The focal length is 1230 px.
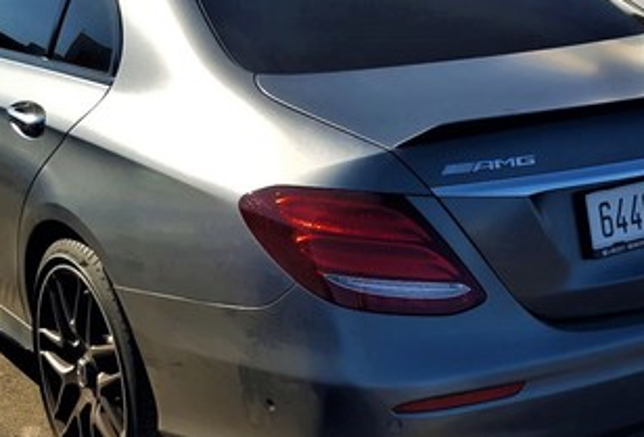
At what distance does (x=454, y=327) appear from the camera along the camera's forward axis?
2334 mm

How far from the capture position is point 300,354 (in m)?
2.38

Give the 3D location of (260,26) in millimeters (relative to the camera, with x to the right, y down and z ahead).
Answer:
(-146, -456, 2946)

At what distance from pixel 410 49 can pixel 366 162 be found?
2.09 ft

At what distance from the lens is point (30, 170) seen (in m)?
3.24

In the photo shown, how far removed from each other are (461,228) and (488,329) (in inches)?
7.9

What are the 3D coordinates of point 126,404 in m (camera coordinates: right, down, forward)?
(-0.46, 0.44, 2.92)

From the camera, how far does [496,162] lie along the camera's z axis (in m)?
2.39

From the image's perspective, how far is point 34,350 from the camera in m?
3.44

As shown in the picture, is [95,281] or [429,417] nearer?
[429,417]

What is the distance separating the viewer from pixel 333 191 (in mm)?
2373

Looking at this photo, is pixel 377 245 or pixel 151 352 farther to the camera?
pixel 151 352

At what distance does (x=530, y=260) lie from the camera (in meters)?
2.39

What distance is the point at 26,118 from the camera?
3.27 metres

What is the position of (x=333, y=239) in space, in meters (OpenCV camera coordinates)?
(0.02, 0.04, 2.36)

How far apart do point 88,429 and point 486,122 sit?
143 cm

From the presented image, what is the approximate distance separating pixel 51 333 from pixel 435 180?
1406mm

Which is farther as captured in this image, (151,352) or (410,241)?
(151,352)

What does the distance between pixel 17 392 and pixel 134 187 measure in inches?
57.0

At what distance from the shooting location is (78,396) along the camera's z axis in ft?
10.7

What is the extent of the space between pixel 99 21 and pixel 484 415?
1530mm
